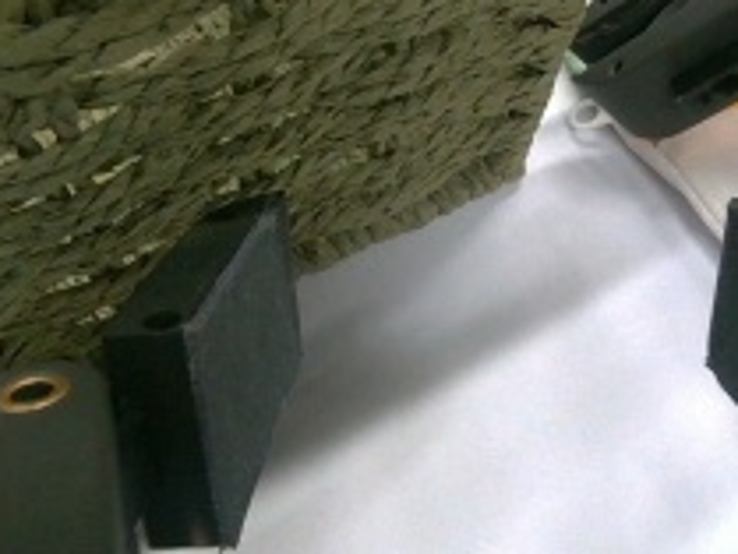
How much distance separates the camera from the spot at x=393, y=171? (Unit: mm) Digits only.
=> 138
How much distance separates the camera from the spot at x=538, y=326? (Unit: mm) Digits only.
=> 153
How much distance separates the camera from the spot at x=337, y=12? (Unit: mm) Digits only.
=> 98
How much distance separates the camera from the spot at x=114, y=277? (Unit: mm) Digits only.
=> 121
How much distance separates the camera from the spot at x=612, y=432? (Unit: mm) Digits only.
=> 143
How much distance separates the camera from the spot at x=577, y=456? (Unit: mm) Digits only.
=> 141
